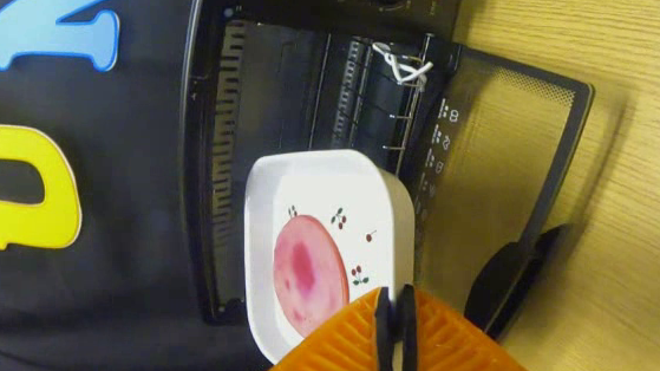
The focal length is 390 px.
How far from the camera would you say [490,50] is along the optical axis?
0.226 meters

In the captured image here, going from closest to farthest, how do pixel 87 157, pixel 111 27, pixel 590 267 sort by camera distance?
pixel 590 267
pixel 111 27
pixel 87 157

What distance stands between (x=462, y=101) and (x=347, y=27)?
0.318 ft

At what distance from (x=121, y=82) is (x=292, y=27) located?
1.831 ft

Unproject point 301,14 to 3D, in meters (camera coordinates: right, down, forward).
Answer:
(-0.020, -0.110, 0.201)

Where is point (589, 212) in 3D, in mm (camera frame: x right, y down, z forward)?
(138, 21, 175)

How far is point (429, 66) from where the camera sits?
0.225 metres

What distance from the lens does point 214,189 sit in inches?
9.84

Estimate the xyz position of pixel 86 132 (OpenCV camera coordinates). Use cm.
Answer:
(-47.4, -9.5, 63.0)

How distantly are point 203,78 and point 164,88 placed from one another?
1.668 feet

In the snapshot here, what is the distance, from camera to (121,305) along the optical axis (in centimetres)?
79.0

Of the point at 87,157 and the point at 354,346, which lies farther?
the point at 87,157

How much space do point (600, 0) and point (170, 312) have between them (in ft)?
3.220

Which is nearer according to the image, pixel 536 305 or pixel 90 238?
pixel 536 305

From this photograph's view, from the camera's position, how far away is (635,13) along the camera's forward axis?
128mm

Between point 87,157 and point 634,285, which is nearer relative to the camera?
point 634,285

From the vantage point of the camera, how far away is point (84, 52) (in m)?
0.566

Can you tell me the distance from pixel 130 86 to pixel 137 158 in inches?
6.05

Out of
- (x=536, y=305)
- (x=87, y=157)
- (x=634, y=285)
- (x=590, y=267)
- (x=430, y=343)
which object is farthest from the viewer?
(x=87, y=157)

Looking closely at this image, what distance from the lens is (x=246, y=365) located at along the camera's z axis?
0.939 m

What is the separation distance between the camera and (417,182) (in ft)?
0.966

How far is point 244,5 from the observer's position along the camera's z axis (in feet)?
0.617

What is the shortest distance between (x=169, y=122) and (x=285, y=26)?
53.8 cm
